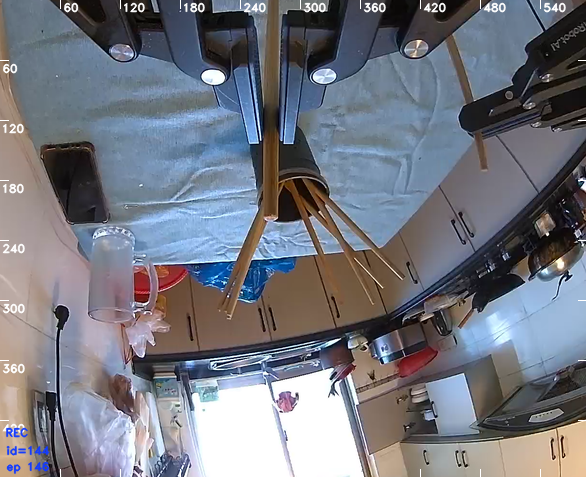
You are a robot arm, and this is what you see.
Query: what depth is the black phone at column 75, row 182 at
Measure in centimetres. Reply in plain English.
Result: That's 32.3 centimetres.
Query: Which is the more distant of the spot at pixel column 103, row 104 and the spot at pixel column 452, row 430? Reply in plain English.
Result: That would be the spot at pixel column 452, row 430.
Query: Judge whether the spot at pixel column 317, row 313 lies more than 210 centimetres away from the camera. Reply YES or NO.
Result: NO
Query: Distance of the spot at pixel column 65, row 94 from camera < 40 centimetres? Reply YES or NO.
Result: YES
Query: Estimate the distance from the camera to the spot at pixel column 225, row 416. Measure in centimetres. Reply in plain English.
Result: About 169.9 centimetres from the camera.
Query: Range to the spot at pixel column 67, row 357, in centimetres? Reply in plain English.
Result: The spot at pixel column 67, row 357 sits about 51.6 centimetres away.
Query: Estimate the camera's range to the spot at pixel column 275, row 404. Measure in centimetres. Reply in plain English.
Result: I'd estimate 160.0 centimetres.
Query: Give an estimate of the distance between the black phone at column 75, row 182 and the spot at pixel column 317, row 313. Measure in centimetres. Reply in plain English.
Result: Estimated: 142.9 centimetres.
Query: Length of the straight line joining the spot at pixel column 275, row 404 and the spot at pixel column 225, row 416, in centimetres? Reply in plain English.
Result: Close to 40.3 centimetres.
